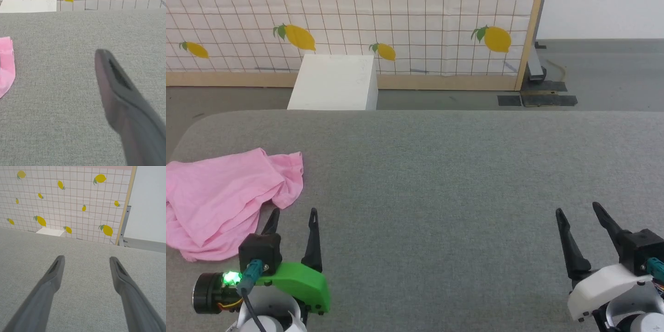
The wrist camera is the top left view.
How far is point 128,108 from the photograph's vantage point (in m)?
0.096

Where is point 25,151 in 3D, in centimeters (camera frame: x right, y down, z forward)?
(-5.5, 6.5, 24.0)

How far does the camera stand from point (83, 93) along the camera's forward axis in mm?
292

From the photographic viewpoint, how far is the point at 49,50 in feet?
1.139

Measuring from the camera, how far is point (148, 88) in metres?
0.302

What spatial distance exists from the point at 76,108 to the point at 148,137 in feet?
0.636

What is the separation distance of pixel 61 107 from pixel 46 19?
198 mm

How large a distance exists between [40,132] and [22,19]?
9.30 inches

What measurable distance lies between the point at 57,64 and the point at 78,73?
31 mm

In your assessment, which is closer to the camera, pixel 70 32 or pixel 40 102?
pixel 40 102

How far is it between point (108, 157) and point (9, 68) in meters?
0.155

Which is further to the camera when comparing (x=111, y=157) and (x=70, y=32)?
(x=70, y=32)

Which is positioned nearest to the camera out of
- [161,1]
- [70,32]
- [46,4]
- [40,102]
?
[40,102]

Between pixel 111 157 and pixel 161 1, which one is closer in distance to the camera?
pixel 111 157

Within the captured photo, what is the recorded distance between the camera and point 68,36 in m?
0.375

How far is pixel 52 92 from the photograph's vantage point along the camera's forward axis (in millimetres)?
289

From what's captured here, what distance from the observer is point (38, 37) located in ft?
1.214

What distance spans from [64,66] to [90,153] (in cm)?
12.1

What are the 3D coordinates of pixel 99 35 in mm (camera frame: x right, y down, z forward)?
(26, -74, 379)

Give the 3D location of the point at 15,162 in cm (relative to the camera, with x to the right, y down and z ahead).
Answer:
(-6.3, 7.4, 23.2)

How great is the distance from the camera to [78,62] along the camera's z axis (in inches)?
12.98

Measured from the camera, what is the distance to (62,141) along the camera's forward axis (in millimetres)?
250

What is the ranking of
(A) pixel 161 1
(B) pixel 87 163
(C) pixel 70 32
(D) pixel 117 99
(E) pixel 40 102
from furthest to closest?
(A) pixel 161 1
(C) pixel 70 32
(E) pixel 40 102
(B) pixel 87 163
(D) pixel 117 99
